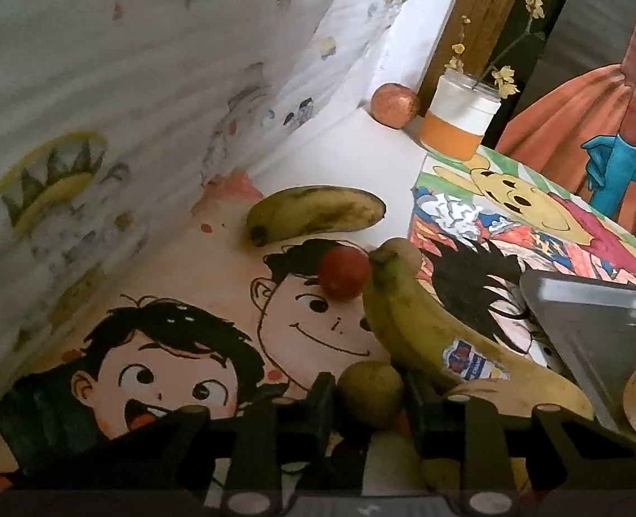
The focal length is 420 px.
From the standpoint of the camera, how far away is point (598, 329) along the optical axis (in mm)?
271

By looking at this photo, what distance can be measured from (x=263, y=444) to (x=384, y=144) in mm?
426

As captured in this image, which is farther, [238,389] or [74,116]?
[238,389]

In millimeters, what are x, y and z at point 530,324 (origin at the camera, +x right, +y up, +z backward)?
(146, -45, -255)

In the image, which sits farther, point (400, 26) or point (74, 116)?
point (400, 26)

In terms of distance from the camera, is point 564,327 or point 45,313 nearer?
point 45,313

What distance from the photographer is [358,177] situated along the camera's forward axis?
1.186 ft

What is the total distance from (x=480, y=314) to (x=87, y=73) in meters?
0.24

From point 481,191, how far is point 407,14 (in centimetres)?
29.0

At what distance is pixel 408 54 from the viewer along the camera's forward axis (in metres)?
0.54

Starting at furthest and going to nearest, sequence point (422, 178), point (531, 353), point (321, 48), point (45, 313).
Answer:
point (422, 178), point (321, 48), point (531, 353), point (45, 313)

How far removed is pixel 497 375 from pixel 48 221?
17.7cm

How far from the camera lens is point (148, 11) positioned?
92 millimetres

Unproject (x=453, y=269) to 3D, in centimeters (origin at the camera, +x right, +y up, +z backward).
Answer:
(9.7, -0.7, -28.4)

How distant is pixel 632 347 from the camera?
262 mm

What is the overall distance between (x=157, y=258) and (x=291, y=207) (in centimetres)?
8.4

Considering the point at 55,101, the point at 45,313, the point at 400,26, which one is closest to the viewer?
the point at 55,101

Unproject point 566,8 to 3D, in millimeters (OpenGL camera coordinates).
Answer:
(444, 483, -564)

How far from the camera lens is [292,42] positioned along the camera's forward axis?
7.37 inches

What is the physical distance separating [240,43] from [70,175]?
8.6cm

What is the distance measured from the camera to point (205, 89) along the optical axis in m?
0.14

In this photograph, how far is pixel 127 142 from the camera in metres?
0.11

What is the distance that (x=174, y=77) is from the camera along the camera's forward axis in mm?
119
